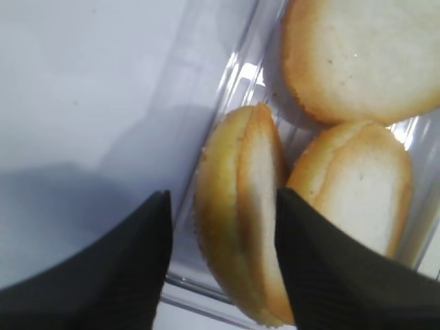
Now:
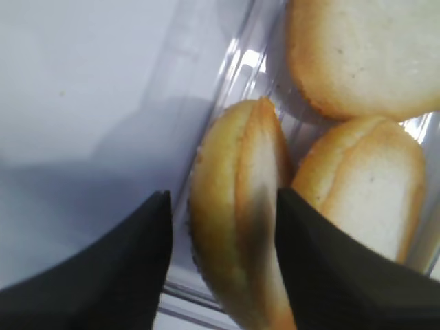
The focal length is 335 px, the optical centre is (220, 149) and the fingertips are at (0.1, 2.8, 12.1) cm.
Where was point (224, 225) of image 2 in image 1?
[227, 214]
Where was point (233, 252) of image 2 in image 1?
[235, 237]
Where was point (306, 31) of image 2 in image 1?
[299, 43]
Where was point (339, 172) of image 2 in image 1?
[331, 169]
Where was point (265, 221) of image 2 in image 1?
[263, 213]
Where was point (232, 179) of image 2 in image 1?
[233, 174]
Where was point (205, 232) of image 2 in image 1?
[210, 221]
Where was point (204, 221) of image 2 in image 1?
[209, 210]
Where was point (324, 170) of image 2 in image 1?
[316, 167]
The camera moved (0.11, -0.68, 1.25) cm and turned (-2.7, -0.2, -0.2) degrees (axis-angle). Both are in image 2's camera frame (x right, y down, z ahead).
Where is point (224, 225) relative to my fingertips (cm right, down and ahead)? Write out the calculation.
Same point in image 1: (227, 214)
Lens distortion: small
With the camera's turn undone = (227, 214) rotated by (2.7, 0.2, 0.2) degrees = (228, 198)
Shift in y = 198 − 225 = -27 px
Pixels from centre = 198 − 149 = 49 px
Depth = (focal length × move down − pixels from centre × move ahead) / shift = (335 × (-0.68) − 49 × 1.25) / (-27) = (-227.8 − 61.25) / (-27) = -289.05 / (-27) = 10.7 cm
Right of the camera = (x − centre x) × depth / focal length = (224 − 220) × 10.7 / 335 = 0.1 cm
Down from the camera = (y − centre y) × depth / focal length = (225 − 149) × 10.7 / 335 = 2.4 cm
From the fingertips = (right, down, depth) − fingertips = (0.1, 2.4, 10.7) − (0.1, 2.8, 12.1) = (0.0, -0.4, -1.4) cm
Between the fingers? yes
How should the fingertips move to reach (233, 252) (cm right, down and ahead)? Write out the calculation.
Same point in image 1: (235, 237)
Lens distortion: small
With the camera's turn undone = (235, 237) rotated by (2.7, 0.2, 0.2) degrees = (236, 220)
Shift in y = 220 − 252 = -32 px
Pixels from centre = 220 − 149 = 71 px
Depth = (focal length × move down − pixels from centre × move ahead) / shift = (335 × (-0.68) − 71 × 1.25) / (-32) = (-227.8 − 88.75) / (-32) = -316.55 / (-32) = 9.9 cm
Right of the camera = (x − centre x) × depth / focal length = (233 − 220) × 9.9 / 335 = 0.4 cm
Down from the camera = (y − centre y) × depth / focal length = (252 − 149) × 9.9 / 335 = 3.0 cm
From the fingertips = (right, down, depth) − fingertips = (0.4, 3.0, 9.9) − (0.1, 2.8, 12.1) = (0.3, 0.2, -2.2) cm
Between the fingers? yes
